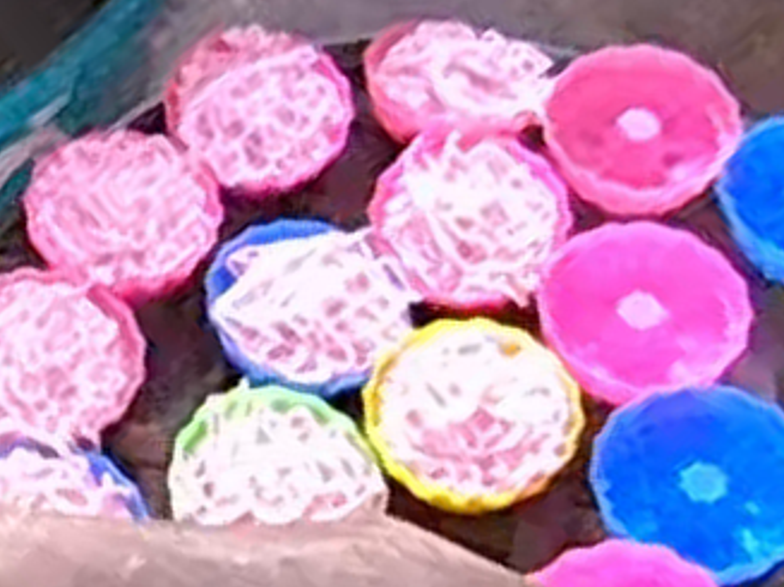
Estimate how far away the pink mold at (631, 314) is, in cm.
54.3
